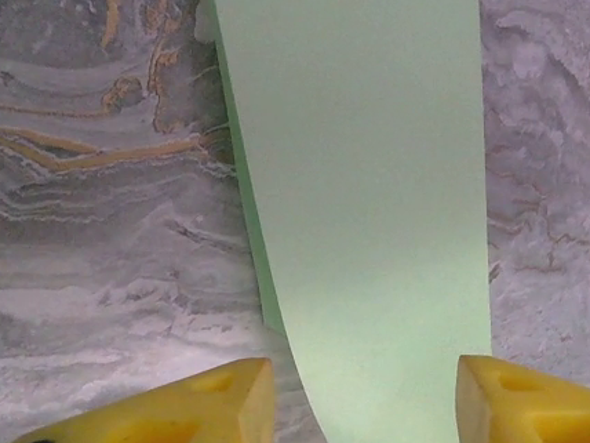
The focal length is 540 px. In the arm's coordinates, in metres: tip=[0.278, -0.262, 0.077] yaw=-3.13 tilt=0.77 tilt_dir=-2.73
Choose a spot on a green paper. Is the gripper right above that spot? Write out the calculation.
Green paper: at (350, 44)
Going straight down, the gripper lands at: (200, 288)
Gap right in the image ≈ 0.046 m
Gap up in the image ≈ 0.062 m
Image right, in the arm's axes = (cos(yaw), sin(yaw)) = (cos(-3.13), sin(-3.13)) = (-1.000, -0.012)
Image up, in the arm's axes = (-sin(yaw), cos(yaw)) = (0.012, -1.000)
Move = gap right · image right + gap up · image up = 0.046 · (-1.000, -0.012) + 0.062 · (0.012, -1.000) = (-0.045, -0.063) m
Target = tip + move = (0.278, -0.262) + (-0.045, -0.063) = (0.233, -0.325) m
Length of the move = √((-0.045)² + (-0.063)²) = 0.077 m
Lined up (within 0.02 m)? 0.077 ≥ 0.02, so no
